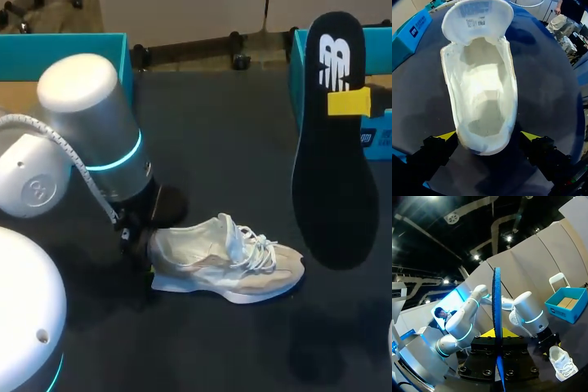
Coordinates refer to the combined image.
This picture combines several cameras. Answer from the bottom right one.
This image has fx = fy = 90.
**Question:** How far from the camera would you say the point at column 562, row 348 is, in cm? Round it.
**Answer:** 31

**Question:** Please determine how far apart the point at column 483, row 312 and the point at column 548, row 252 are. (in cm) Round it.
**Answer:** 221

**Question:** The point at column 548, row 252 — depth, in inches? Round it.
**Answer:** 61

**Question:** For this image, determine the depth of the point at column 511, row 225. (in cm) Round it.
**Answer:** 373

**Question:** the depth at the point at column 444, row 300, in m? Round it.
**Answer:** 1.96

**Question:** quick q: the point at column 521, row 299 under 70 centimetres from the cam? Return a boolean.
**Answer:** True

